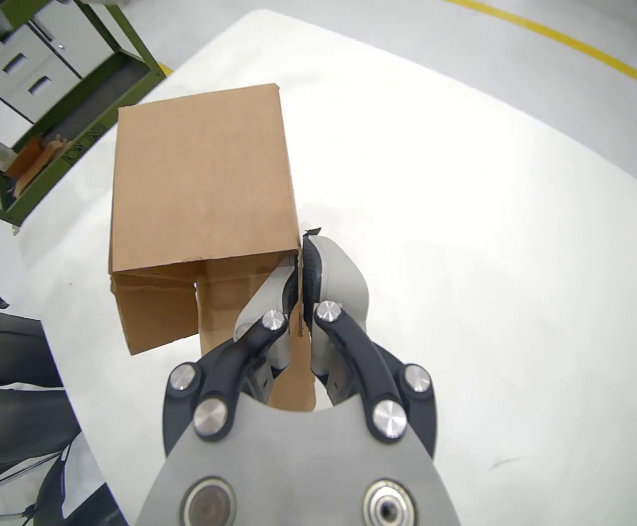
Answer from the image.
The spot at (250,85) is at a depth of 34.4 centimetres.
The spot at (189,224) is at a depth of 10.1 centimetres.
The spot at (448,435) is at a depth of 17.7 centimetres.
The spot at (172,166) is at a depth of 10.7 centimetres.
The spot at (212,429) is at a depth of 5.2 centimetres.
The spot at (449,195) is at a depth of 24.0 centimetres.
